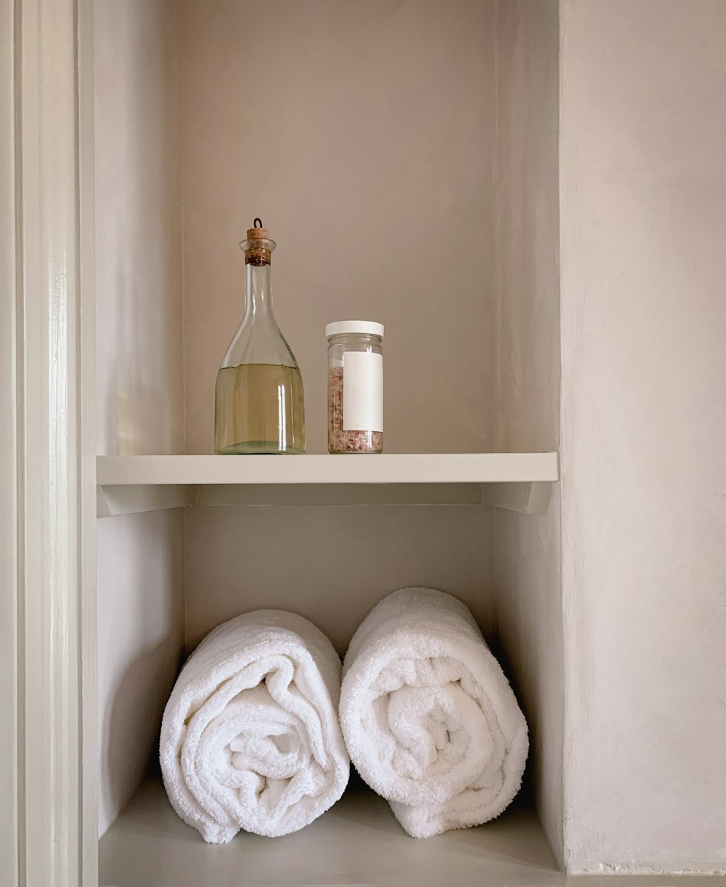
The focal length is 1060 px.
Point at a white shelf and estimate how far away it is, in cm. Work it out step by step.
Pixel: (324, 480)
Edges: (96, 480), (558, 474)
Size in pixels = sqrt((558 - 96)^2 + (480 - 474)^2) = 462 px
Physical size: about 37.8 cm
Distance = focal length * physical size / size in pixels = 1060 * 37.8 / 462 = 86.7 cm
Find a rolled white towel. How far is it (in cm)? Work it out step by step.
Pixel: (430, 714)
Edges: (395, 591), (464, 827)
Size in pixels = sqrt((464 - 395)^2 + (827 - 591)^2) = 246 px
Physical size: about 21.2 cm
Distance = focal length * physical size / size in pixels = 1060 * 21.2 / 246 = 91.3 cm
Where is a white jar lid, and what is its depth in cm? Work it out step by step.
Pixel: (354, 328)
Edges: (325, 328), (382, 327)
Size in pixels = sqrt((382 - 325)^2 + (328 - 327)^2) = 57 px
Physical size: about 4.9 cm
Distance = focal length * physical size / size in pixels = 1060 * 4.9 / 57 = 91.1 cm
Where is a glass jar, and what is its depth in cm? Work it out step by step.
Pixel: (355, 386)
Edges: (355, 320), (355, 451)
Size in pixels = 451 - 320 = 131 px
Physical size: about 11.2 cm
Distance = focal length * physical size / size in pixels = 1060 * 11.2 / 131 = 90.6 cm
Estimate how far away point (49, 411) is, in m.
0.80
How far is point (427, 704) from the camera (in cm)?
90.1
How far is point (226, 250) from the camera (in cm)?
112.0
